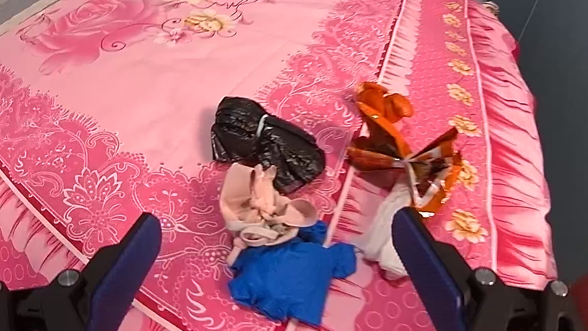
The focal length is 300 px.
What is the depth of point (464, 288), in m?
0.064
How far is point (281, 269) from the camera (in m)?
0.195
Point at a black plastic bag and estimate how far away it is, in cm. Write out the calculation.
Location: (244, 134)
Edge pixels: (215, 120), (320, 173)
Size in the image = sqrt((320 - 215)^2 + (173 - 120)^2) = 118 px
True size: about 11.4 cm
Distance = focal length * true size / size in the image = 300 * 11.4 / 118 = 29.0 cm
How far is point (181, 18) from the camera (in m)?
0.519
